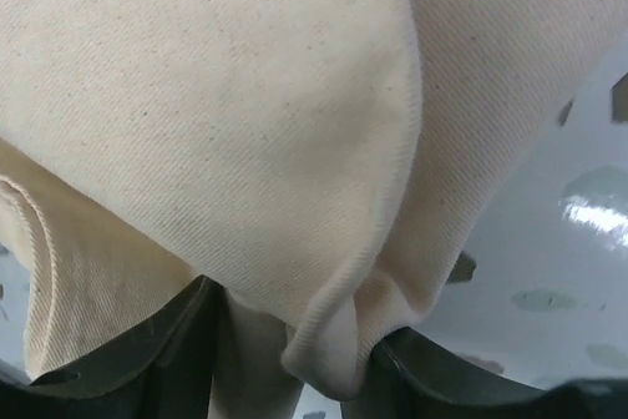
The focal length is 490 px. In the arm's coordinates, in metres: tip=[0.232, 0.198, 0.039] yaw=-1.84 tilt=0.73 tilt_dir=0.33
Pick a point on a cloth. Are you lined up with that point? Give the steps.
Cloth: at (226, 86)
Spot straight below the gripper: (274, 287)
Gap right in the picture ≈ 0.013 m (measured in the arm's xy plane; from this camera angle, the point appears left of the landing spot)
Gap up in the picture ≈ 0.060 m
Picture right, in the arm's axes = (cos(yaw), sin(yaw)) = (cos(-1.84), sin(-1.84)) = (-0.266, -0.964)
Picture up, in the arm's axes = (-sin(yaw), cos(yaw)) = (0.964, -0.266)
Move = gap right · picture right + gap up · picture up = 0.013 · (-0.266, -0.964) + 0.060 · (0.964, -0.266) = (0.054, -0.028) m
Goal = tip + move = (0.232, 0.198) + (0.054, -0.028) = (0.286, 0.170) m
Length of the move = √(0.054² + (-0.028)²) = 0.061 m
Lined up (within 0.02 m)? 0.061 ≥ 0.02, so no
